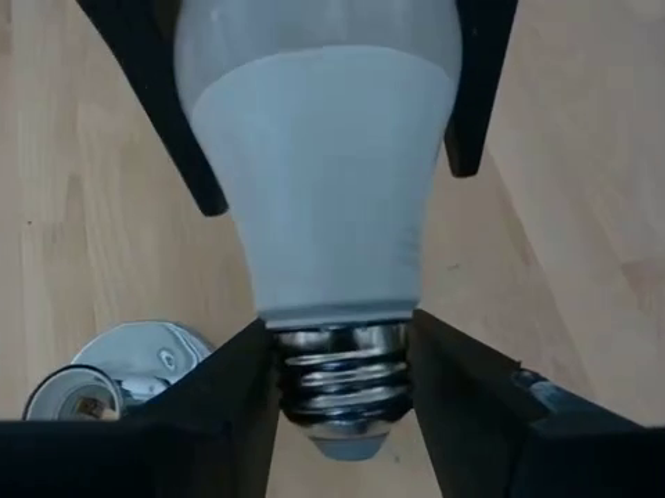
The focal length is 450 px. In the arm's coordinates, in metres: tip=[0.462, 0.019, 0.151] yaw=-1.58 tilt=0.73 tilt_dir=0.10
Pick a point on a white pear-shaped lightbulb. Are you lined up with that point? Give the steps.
White pear-shaped lightbulb: at (322, 208)
Spot straight below the gripper: (345, 331)
Gap right in the image ≈ -0.003 m
Gap up in the image ≈ 0.016 m
Image right, in the arm's axes = (cos(yaw), sin(yaw)) = (cos(-1.58), sin(-1.58)) = (-0.009, -1.000)
Image up, in the arm's axes = (-sin(yaw), cos(yaw)) = (1.000, -0.009)
Move = gap right · image right + gap up · image up = -0.003 · (-0.009, -1.000) + 0.016 · (1.000, -0.009) = (0.016, 0.003) m
New position = tip + move = (0.462, 0.019) + (0.016, 0.003) = (0.478, 0.022) m
Length of the move = √(0.016² + 0.003²) = 0.016 m
Lined up (within 0.02 m)? 0.016 < 0.02, so yes
